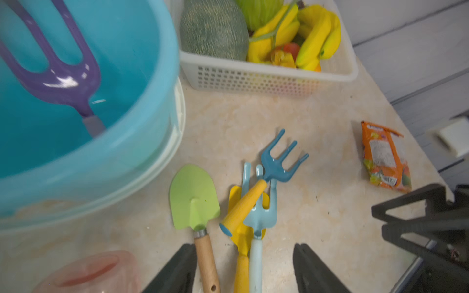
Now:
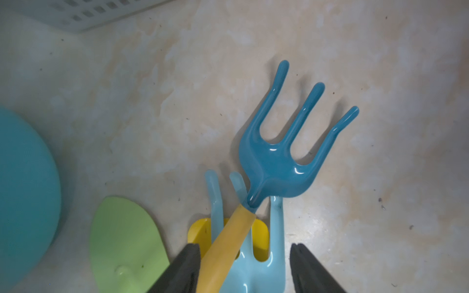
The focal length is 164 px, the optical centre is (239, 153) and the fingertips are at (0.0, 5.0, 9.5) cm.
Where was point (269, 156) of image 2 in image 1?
[272, 164]
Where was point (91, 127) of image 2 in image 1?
[189, 128]
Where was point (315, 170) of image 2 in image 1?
[291, 175]
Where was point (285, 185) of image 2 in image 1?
[279, 177]
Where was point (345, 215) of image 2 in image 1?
[302, 200]
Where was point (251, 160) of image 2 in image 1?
[265, 163]
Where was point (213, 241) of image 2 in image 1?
[242, 196]
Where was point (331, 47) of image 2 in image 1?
[299, 130]
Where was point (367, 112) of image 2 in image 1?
[311, 158]
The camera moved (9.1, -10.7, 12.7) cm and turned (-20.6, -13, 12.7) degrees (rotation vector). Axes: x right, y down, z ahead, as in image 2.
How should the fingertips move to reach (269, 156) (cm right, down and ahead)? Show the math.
Match in image 1: (272, 164)
Lens distortion: small
Without the rotation = (272, 164) rotated by (20.6, 13, -12.7) degrees = (311, 89)
Parallax in y = 89 - 156 = -67 px
Pixels from centre = 89 - 153 = -64 px
Depth = (focal length * move down - pixels from centre * move ahead) / parallax = (164 * (-10.7) - (-64) * 12.7) / (-67) = (-1754.8 - (-812.8)) / (-67) = -942 / (-67) = 14.1 cm
Right of the camera = (x - centre x) * depth / focal length = (269 - 239) * 14.1 / 164 = 2.6 cm
Down from the camera = (y - centre y) * depth / focal length = (156 - 153) * 14.1 / 164 = 0.3 cm
Offset = (right, down, depth) - fingertips = (2.6, 0.3, 14.1) - (0.0, 5.0, 9.5) = (2.6, -4.7, 4.6) cm
Between the fingers? no
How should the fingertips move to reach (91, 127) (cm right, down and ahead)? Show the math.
Match in image 1: (189, 128)
Lens distortion: small
Without the rotation = (189, 128) rotated by (20.6, 13, -12.7) degrees = (213, 73)
Parallax in x = 213 - 91 = 122 px
Pixels from centre = 213 - 239 = -26 px
Depth = (focal length * move right - pixels from centre * move ahead) / parallax = (164 * 9.1 - (-26) * 12.7) / 122 = (1492.4 - (-330.2)) / 122 = 1822.6 / 122 = 14.9 cm
Right of the camera = (x - centre x) * depth / focal length = (91 - 239) * 14.9 / 164 = -13.4 cm
Down from the camera = (y - centre y) * depth / focal length = (127 - 153) * 14.9 / 164 = -2.4 cm
Offset = (right, down, depth) - fingertips = (-13.4, -2.4, 14.9) - (0.0, 5.0, 9.5) = (-13.4, -7.4, 5.4) cm
Between the fingers? no
